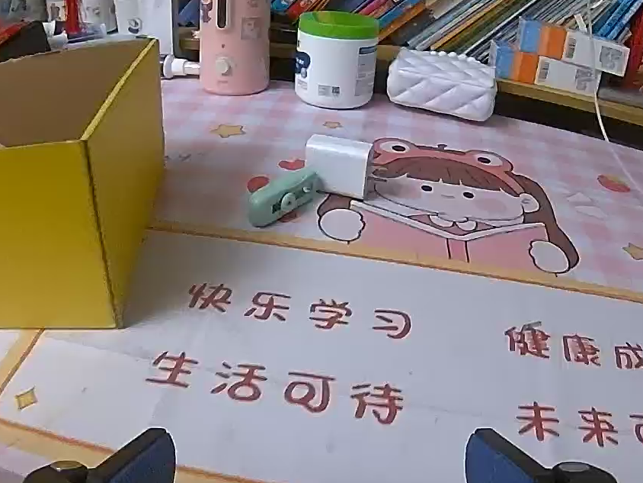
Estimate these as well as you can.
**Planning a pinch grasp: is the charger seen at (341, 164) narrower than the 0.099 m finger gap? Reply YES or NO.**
YES

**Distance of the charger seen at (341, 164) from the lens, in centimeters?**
The charger seen at (341, 164) sits about 45.0 cm away.

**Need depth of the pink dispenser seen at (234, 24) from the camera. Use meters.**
Around 0.597 m.

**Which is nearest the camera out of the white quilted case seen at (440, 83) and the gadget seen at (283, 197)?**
The gadget is closest.

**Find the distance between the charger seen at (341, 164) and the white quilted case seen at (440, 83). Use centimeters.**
Roughly 24.2 cm.

